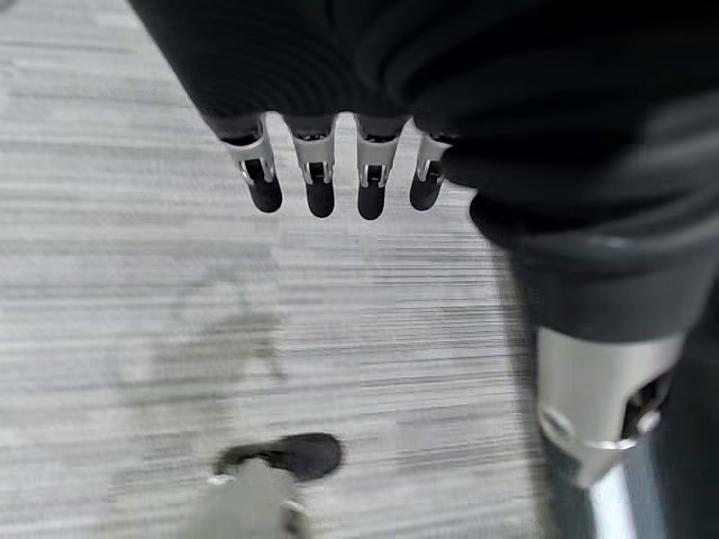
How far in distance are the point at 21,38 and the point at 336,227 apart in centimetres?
69.1

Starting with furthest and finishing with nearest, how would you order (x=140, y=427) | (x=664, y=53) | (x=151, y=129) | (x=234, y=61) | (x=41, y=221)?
(x=151, y=129) > (x=41, y=221) > (x=140, y=427) > (x=234, y=61) > (x=664, y=53)

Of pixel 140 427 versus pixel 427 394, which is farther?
pixel 427 394

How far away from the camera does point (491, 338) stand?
0.674m

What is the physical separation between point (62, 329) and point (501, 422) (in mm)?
723

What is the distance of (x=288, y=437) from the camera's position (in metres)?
0.545

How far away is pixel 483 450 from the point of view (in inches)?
23.98

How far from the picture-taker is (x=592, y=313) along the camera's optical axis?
2.05 inches

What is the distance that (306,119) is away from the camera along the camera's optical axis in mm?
106

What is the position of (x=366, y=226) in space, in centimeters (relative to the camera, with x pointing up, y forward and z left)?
(12.5, 67.9, 0.4)

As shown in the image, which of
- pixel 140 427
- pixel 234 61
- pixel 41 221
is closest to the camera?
pixel 234 61

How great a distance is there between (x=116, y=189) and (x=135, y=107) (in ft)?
0.570

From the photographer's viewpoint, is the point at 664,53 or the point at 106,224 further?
the point at 106,224

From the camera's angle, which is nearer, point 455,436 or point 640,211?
point 640,211

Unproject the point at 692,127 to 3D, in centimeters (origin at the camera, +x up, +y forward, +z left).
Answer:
(1.7, 3.7, -3.5)

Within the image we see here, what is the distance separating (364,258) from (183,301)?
0.315 metres

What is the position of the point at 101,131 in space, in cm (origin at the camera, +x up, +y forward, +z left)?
(28.1, 61.9, 47.2)

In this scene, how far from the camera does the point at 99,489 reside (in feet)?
1.570

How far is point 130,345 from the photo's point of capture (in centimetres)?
53.4

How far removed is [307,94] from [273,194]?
11.2 cm

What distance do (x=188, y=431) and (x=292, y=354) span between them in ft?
0.605

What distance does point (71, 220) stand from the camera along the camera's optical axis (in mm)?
566

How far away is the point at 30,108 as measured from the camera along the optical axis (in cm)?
60.5
